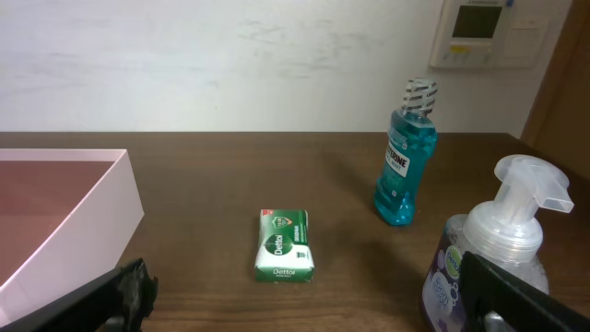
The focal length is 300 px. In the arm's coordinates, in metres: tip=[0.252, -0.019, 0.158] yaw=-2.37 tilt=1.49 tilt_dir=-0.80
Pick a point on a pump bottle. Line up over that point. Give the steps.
Pump bottle: at (496, 231)
Going straight down, the gripper lands: below the image
Gap right in the image ~ 0.135 m
Gap up in the image ~ 0.082 m
Image right, in the arm's axes = (cos(yaw), sin(yaw)) = (cos(-2.37), sin(-2.37)) = (-0.717, -0.697)
Image up, in the arm's axes = (-sin(yaw), cos(yaw)) = (0.697, -0.717)
Move = gap right * image right + gap up * image up = 0.135 * (-0.717, -0.697) + 0.082 * (0.697, -0.717) = (-0.040, -0.153) m
Target = tip + move = (0.252, -0.019) + (-0.040, -0.153) = (0.212, -0.172) m
Length of the move = sqrt((-0.040)**2 + (-0.153)**2) = 0.158 m
Lined up to begin with (within 0.02 m)? 0.158 >= 0.02, so no
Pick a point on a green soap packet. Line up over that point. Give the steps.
Green soap packet: at (283, 264)
Going straight down, the gripper lands: below the image
Gap right in the image ~ -0.004 m
Gap up in the image ~ 0.138 m
Image right, in the arm's axes = (cos(yaw), sin(yaw)) = (cos(-2.37), sin(-2.37)) = (-0.717, -0.697)
Image up, in the arm's axes = (-sin(yaw), cos(yaw)) = (0.697, -0.717)
Move = gap right * image right + gap up * image up = -0.004 * (-0.717, -0.697) + 0.138 * (0.697, -0.717) = (0.099, -0.096) m
Target = tip + move = (0.252, -0.019) + (0.099, -0.096) = (0.351, -0.115) m
Length of the move = sqrt(0.099**2 + (-0.096)**2) = 0.138 m
Lined up to begin with (within 0.02 m)? 0.138 >= 0.02, so no
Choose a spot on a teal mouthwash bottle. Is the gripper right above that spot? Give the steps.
Teal mouthwash bottle: at (412, 132)
Going straight down, the gripper lands: below the image
Gap right in the image ~ 0.132 m
Gap up in the image ~ 0.239 m
Image right, in the arm's axes = (cos(yaw), sin(yaw)) = (cos(-2.37), sin(-2.37)) = (-0.717, -0.697)
Image up, in the arm's axes = (-sin(yaw), cos(yaw)) = (0.697, -0.717)
Move = gap right * image right + gap up * image up = 0.132 * (-0.717, -0.697) + 0.239 * (0.697, -0.717) = (0.072, -0.263) m
Target = tip + move = (0.252, -0.019) + (0.072, -0.263) = (0.324, -0.282) m
Length of the move = sqrt(0.072**2 + (-0.263)**2) = 0.273 m
Lined up (within 0.02 m)? 0.273 >= 0.02, so no
